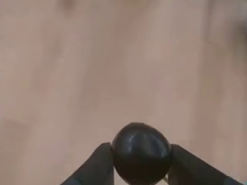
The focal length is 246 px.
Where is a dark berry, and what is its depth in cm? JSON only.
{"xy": [140, 156], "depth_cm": 9.4}
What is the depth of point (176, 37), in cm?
44.4
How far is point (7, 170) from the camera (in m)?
0.309
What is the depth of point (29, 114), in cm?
33.5
